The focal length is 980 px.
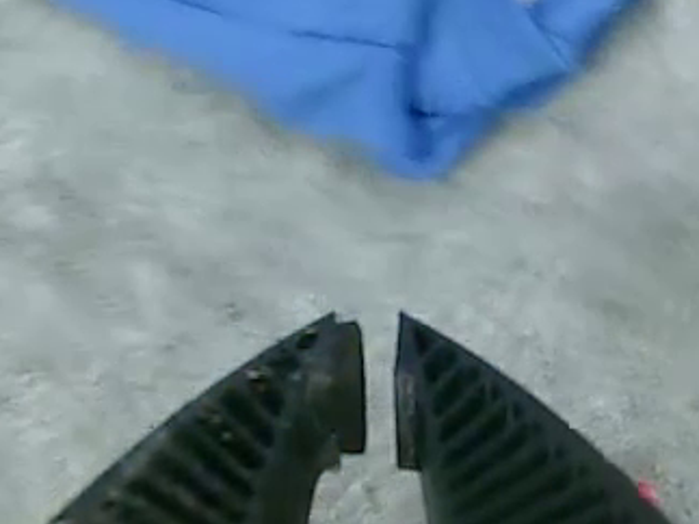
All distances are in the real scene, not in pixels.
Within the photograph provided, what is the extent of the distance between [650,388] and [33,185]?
0.564 ft

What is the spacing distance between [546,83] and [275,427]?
0.141 meters

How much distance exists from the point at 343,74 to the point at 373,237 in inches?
2.00

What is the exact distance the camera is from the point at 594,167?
25.3 cm

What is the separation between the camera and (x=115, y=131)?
0.236 metres

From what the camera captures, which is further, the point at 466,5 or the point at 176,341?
the point at 176,341

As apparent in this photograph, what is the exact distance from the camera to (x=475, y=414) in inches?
4.56

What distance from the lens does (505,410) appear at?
11.4cm

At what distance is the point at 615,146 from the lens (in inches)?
9.94

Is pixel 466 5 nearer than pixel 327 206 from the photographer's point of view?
Yes

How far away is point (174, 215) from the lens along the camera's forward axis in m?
0.243

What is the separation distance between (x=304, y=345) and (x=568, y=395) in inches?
6.25

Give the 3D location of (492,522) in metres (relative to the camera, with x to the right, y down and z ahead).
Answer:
(0.014, 0.026, 0.098)

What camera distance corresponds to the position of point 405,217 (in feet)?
0.822

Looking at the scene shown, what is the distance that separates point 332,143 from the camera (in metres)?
0.243

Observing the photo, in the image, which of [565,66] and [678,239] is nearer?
[565,66]

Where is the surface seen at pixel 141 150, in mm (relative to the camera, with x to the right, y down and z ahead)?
(-50, -27, 238)

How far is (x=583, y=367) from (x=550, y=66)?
90mm

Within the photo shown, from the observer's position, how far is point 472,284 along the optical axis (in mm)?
258

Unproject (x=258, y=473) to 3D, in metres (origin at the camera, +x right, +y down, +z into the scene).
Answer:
(-0.010, 0.022, 0.105)

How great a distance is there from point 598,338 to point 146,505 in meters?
0.190
